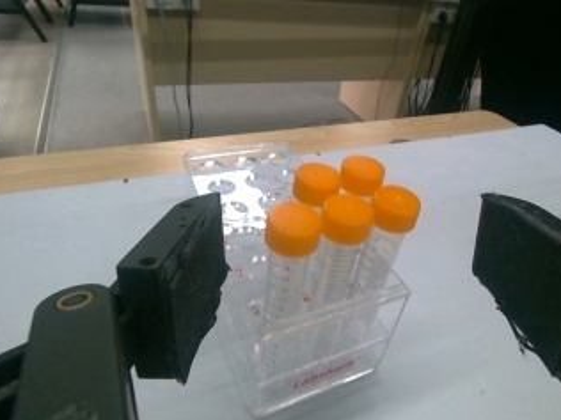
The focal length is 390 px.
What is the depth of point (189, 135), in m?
1.788
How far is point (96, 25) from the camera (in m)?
3.174
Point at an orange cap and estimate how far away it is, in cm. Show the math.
Pixel: (293, 220)
Edge pixels: (292, 202), (292, 256)
Apparent span = 256 - 202 = 54 px
Real span ≈ 2.1 cm
Distance from the camera = focal length · real span / apparent span = 390 · 2.1 / 54 = 15.2 cm
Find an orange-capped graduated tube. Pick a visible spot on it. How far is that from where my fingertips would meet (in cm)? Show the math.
Where the fingertips would meet: at (345, 234), depth ≈ 11.2 cm
Orange-capped graduated tube: at (361, 171), depth ≈ 17.5 cm
Forward = object depth - fingertip depth = 17.5 - 11.2 = 6.3 cm
Right of the fingertips ≈ 1.3 cm
Down from the fingertips ≈ -2.5 cm
Distance = √(forward² + right² + down²) = √(6.3² + 1.3² + (-2.5)²) = 6.9 cm
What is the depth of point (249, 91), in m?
2.354
